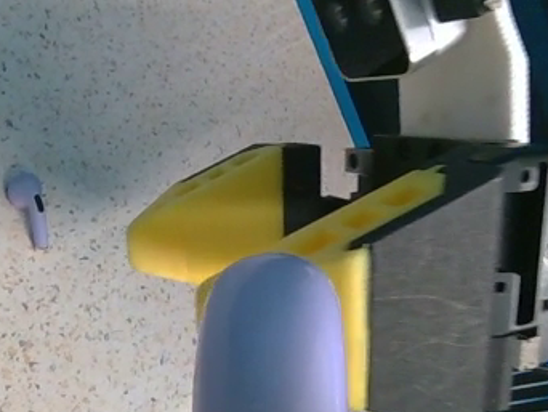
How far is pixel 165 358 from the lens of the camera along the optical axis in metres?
0.312

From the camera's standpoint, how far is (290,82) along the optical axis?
54.6 centimetres

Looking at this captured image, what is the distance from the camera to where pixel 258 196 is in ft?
0.715

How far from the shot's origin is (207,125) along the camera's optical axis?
1.362 feet

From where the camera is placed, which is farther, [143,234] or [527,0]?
[527,0]

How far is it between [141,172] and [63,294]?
94mm

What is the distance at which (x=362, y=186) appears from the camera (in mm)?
230

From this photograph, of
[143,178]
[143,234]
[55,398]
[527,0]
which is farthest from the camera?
[527,0]

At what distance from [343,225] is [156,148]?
0.791 feet

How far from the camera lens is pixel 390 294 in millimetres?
126

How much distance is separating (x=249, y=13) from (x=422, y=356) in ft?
1.421

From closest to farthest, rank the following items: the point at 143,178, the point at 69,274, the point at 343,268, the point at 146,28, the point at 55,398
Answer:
the point at 343,268 → the point at 55,398 → the point at 69,274 → the point at 143,178 → the point at 146,28

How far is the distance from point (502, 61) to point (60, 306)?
0.657 feet

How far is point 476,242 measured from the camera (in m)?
0.133

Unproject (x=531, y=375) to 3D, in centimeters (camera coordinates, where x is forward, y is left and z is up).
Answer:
(68.1, -28.6, -18.9)

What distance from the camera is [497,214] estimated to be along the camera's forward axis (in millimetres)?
134

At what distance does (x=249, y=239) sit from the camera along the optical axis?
21.7 centimetres

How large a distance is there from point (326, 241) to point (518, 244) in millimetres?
55

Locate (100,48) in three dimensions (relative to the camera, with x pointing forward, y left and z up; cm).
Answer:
(34.9, 9.5, 8.5)

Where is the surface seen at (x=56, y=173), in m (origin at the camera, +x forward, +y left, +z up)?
(0.293, 0.102, 0.015)

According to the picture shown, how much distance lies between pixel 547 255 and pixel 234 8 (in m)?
0.394

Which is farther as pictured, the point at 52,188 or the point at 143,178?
the point at 143,178
